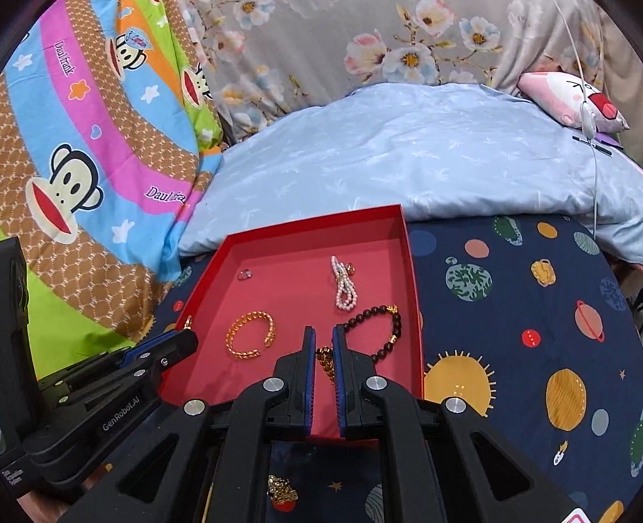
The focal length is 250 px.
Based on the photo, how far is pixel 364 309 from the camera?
25.0 cm

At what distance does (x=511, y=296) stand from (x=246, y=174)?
1.880ft

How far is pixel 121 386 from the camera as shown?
0.244 feet

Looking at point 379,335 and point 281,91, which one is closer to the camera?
point 379,335

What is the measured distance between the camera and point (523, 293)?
0.200 metres

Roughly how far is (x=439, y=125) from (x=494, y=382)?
1.945 ft

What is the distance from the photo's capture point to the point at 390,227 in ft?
1.000

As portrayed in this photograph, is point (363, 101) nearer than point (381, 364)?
No

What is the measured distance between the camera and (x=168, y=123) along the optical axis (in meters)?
0.577

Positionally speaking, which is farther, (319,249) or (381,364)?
(319,249)

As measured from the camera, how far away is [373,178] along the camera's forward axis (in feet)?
1.251

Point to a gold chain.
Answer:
(328, 364)

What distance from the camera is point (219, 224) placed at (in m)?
0.418

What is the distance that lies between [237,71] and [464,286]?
3.723 feet

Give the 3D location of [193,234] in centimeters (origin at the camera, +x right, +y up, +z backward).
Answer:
(-23.6, 5.2, -43.0)

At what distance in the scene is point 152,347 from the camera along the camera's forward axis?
0.130 metres

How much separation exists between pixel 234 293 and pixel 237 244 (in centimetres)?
7.6

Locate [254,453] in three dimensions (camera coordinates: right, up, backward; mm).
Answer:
(-17, -47, -48)
